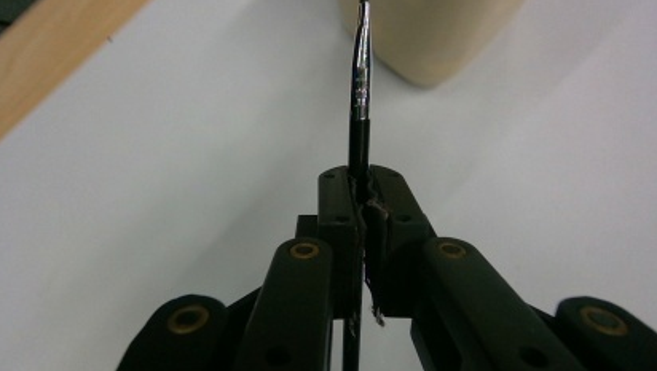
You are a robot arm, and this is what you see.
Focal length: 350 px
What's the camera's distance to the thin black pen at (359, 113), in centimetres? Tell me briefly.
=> Somewhere near 10.4 centimeters.
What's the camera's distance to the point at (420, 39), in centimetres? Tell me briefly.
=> Somewhere near 15.7 centimeters.
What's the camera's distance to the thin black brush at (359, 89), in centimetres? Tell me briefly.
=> Somewhere near 10.3 centimeters.
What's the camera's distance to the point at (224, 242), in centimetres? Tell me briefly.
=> Somewhere near 20.3 centimeters.
